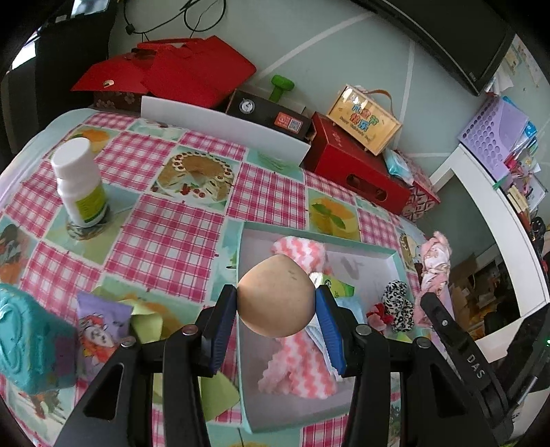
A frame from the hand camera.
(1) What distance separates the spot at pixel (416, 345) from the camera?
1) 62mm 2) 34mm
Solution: 1
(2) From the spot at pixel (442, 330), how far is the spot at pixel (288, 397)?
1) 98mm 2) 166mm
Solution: 2
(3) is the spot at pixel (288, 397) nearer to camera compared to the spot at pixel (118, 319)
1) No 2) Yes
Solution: 1
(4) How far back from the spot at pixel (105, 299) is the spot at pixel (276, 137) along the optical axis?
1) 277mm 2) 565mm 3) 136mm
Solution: 1
